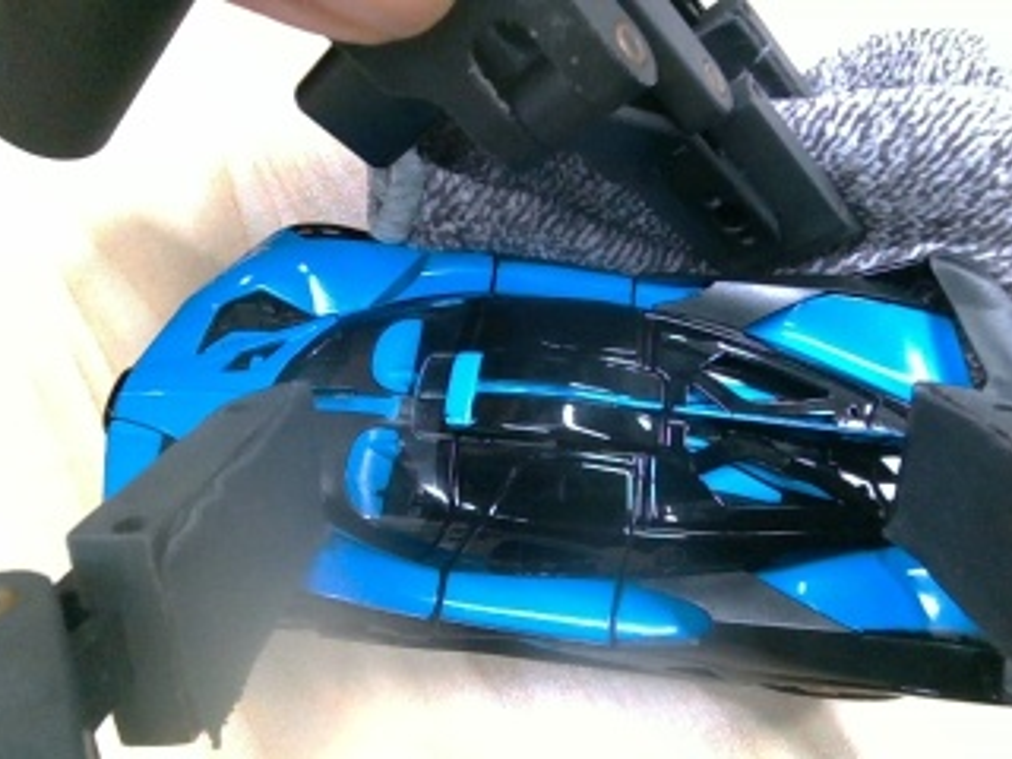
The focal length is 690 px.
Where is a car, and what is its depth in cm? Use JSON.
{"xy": [615, 450], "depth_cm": 9.4}
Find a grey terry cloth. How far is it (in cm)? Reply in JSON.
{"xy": [978, 172], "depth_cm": 11.1}
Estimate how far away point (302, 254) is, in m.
0.121
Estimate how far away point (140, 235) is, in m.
0.151
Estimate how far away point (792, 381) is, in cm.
10.2
